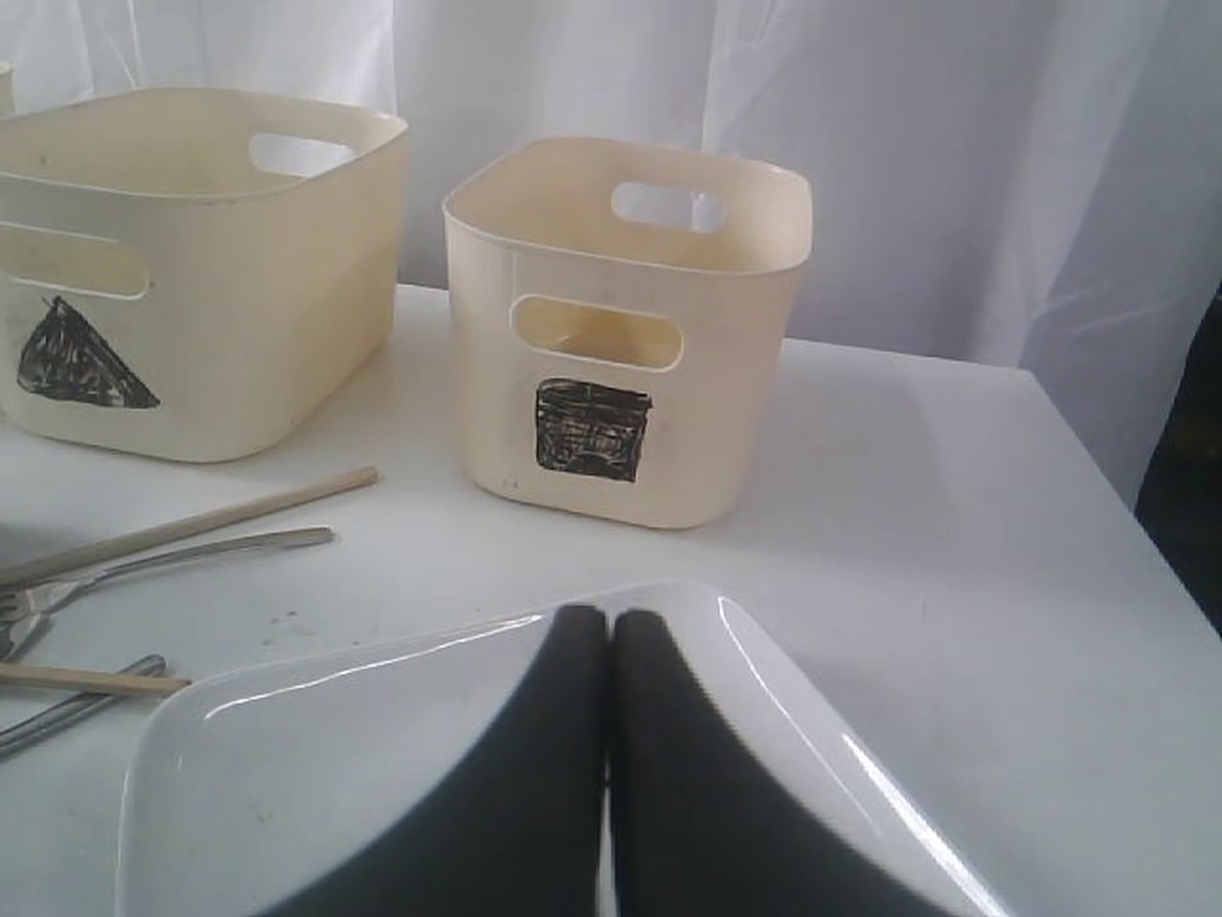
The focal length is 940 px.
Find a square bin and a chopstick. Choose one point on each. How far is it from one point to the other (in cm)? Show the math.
Square bin: pixel (617, 339), depth ≈ 64.6 cm
Chopstick: pixel (121, 545), depth ≈ 43.7 cm
Difference across the image ≈ 25.6 cm
Depth difference = 64.6 - 43.7 = 20.9 cm
Straight-line distance = √(difference across the image² + depth difference²) = √(25.6² + 20.9²) = 33.0 cm
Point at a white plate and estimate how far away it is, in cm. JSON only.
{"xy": [231, 820], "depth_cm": 32.0}
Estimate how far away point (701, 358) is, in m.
0.423
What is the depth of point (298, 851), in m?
0.312
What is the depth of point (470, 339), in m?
0.455
